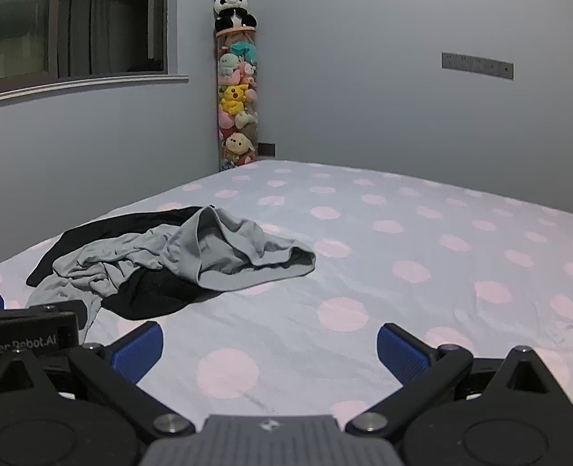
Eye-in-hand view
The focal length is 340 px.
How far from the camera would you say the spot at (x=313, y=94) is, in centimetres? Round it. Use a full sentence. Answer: The spot at (x=313, y=94) appears at a camera distance of 183 centimetres.
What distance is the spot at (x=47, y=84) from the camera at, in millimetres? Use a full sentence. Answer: The spot at (x=47, y=84) has a depth from the camera of 1146 millimetres.
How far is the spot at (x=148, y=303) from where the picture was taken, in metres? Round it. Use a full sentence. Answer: The spot at (x=148, y=303) has a depth from the camera of 0.42 metres.
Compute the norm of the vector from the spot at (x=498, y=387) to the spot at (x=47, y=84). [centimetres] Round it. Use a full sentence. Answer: The estimated distance from the spot at (x=47, y=84) to the spot at (x=498, y=387) is 172 centimetres.
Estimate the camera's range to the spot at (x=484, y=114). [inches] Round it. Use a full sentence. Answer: In this image, the depth of the spot at (x=484, y=114) is roughly 56 inches.
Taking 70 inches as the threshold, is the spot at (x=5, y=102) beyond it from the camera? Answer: no
